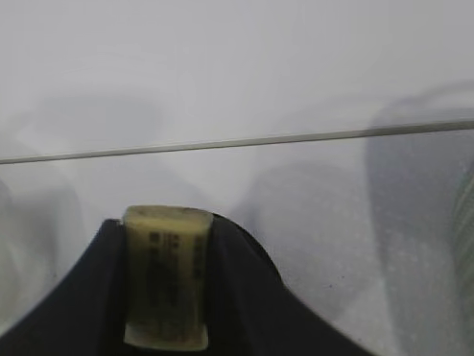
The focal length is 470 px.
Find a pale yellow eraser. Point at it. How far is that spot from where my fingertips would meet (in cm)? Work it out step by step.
Where the fingertips would meet: at (164, 233), depth ≈ 12.1 cm
Pale yellow eraser: at (167, 277), depth ≈ 10.7 cm
Forward = object depth - fingertip depth = 10.7 - 12.1 = -1.4 cm
Right of the fingertips ≈ 0.1 cm
Down from the fingertips ≈ 0.7 cm
Total distance = sqrt(forward^2 + right^2 + down^2) = sqrt((-1.4)^2 + 0.1^2 + 0.7^2) = 1.6 cm
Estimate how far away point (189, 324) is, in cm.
10.7
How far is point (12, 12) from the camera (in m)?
0.426
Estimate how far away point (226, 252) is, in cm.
9.6
